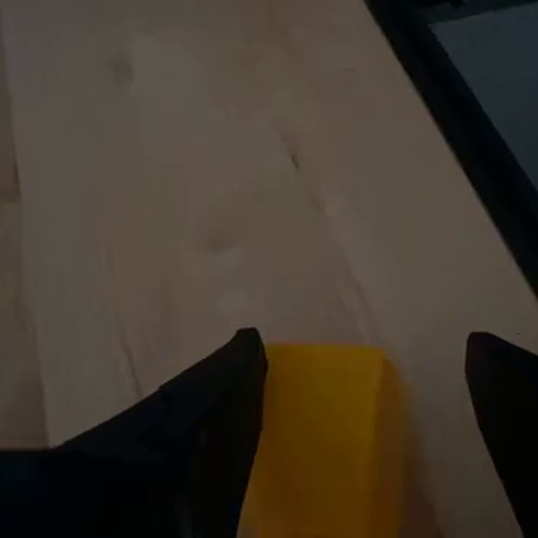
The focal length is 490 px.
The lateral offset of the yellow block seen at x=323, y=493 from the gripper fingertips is 1.1 centimetres left.
